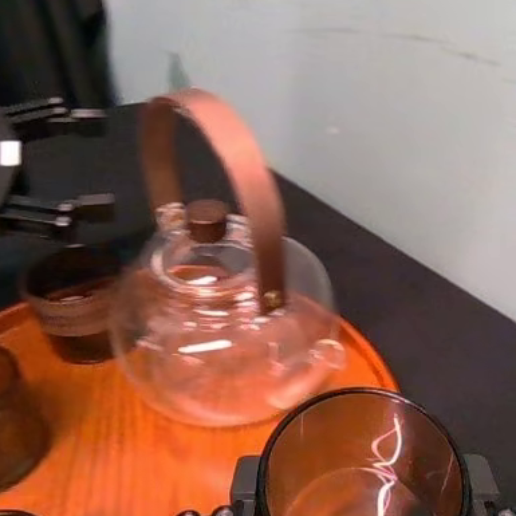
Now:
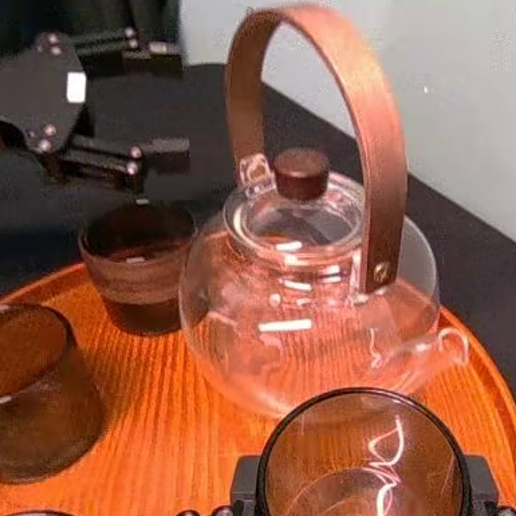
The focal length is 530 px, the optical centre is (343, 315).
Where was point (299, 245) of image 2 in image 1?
[210, 280]
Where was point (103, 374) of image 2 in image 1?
[47, 399]
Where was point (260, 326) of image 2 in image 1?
[183, 349]
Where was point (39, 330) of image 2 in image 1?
out of view
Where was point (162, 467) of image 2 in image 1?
[105, 474]
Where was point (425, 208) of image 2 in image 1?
[336, 232]
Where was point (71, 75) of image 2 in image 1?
[3, 144]
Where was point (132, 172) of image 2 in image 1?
[63, 224]
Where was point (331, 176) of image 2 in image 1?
[235, 218]
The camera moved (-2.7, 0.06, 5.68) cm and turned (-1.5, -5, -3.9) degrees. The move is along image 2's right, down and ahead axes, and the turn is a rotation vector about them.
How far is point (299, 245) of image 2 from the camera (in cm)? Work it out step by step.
In image 1: (210, 280)
Lens distortion: small
With the camera's turn undone = (210, 280) rotated by (1.5, 5, 3.9) degrees = (261, 259)
Disparity in x = 261 − 299 = -38 px
Pixels from centre = 261 − 343 = -82 px
Depth = (focal length × move right − pixels from centre × move ahead) ÷ disparity = (530 × (-2.7) − (-82) × 5.68) ÷ (-38) = (-1431 − (-465.76)) ÷ (-38) = -965.24 ÷ (-38) = 25.4 cm
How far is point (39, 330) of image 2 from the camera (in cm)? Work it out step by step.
In image 1: out of view, so can't triangulate
Depth by eye ≈ 26.6 cm
